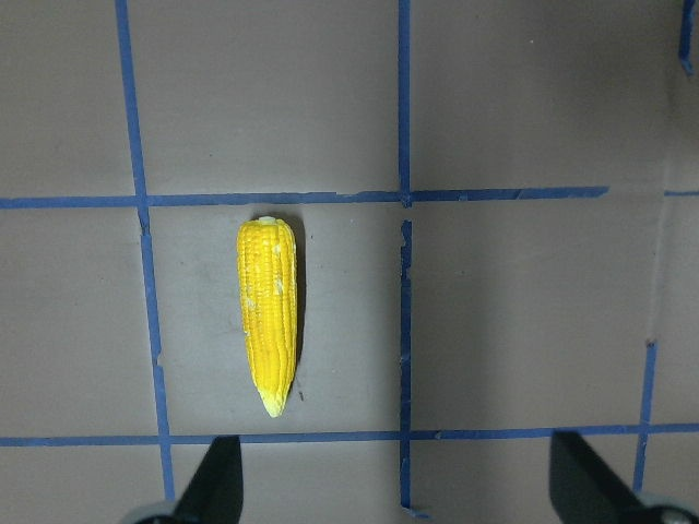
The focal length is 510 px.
width of the corn in scene: 47mm
depth of the corn: 418mm
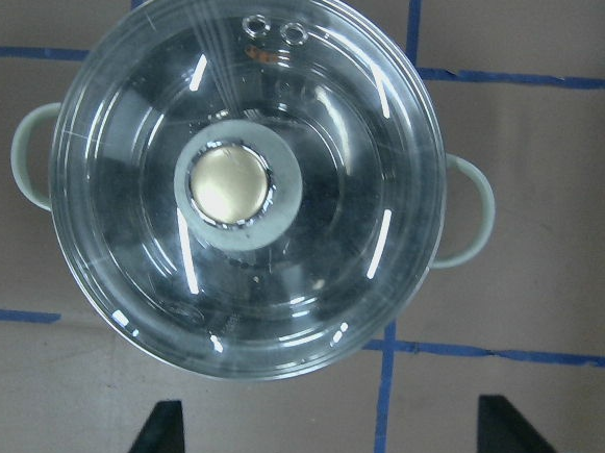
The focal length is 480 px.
width of the metallic-beige knob in scene: 37mm
depth of the pot handle @ <45, 112>: 309mm
